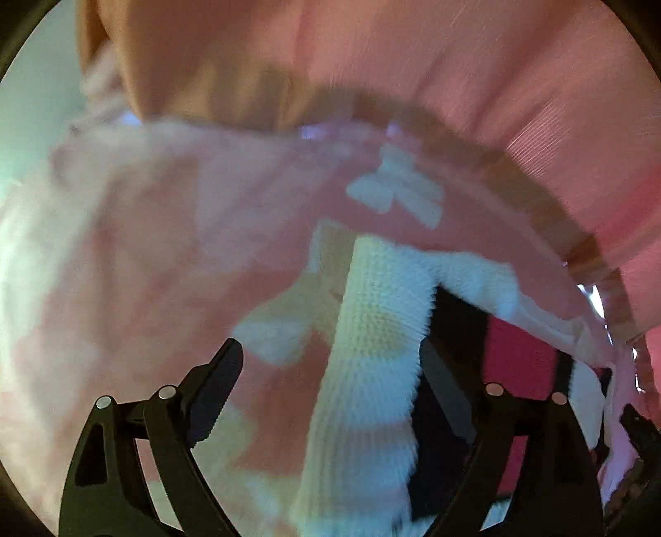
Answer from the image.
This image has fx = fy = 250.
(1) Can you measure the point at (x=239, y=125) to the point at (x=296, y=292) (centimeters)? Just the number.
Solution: 17.1
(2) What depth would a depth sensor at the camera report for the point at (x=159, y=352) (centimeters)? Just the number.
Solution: 11.3
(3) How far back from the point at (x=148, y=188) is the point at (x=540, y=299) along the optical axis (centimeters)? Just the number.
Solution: 5.5
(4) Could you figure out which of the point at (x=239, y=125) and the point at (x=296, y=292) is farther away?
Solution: point at (x=239, y=125)
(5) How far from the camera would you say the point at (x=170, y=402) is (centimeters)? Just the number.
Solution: 6.0
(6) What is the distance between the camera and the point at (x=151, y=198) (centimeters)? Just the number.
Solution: 14.9
